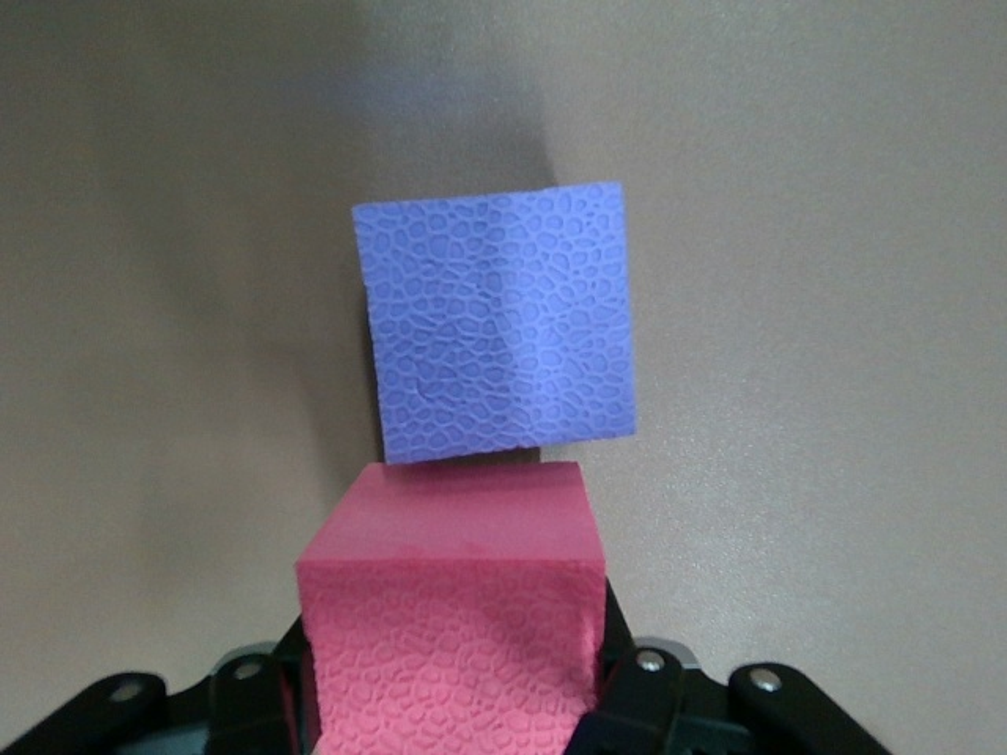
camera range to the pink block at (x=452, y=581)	11.3 centimeters
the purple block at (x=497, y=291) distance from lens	13.4 centimeters
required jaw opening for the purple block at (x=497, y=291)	5.7 centimeters
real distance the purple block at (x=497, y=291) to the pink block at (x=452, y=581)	6.1 centimeters
